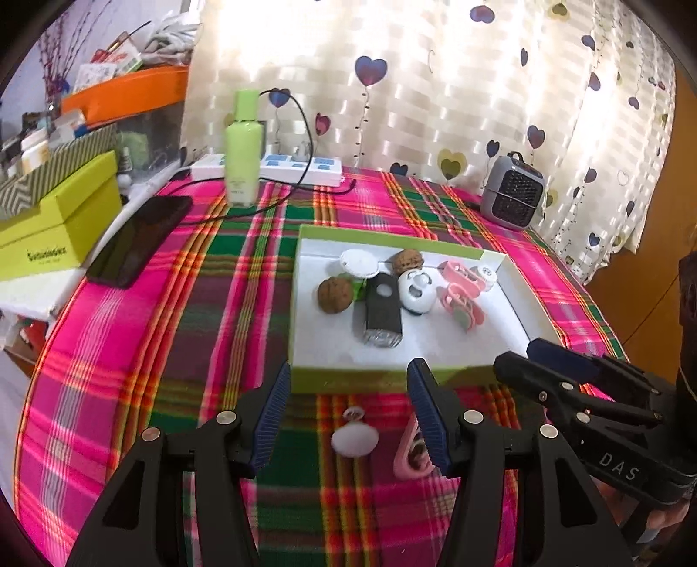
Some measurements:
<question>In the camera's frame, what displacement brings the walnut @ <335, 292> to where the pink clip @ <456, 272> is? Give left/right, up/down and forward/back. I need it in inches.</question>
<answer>right by 4.8 inches, then up by 0.8 inches, then forward by 2.4 inches</answer>
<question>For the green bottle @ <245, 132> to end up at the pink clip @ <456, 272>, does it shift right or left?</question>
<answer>right</answer>
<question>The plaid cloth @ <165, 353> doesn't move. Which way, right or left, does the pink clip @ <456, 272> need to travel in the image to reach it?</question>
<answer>left</answer>
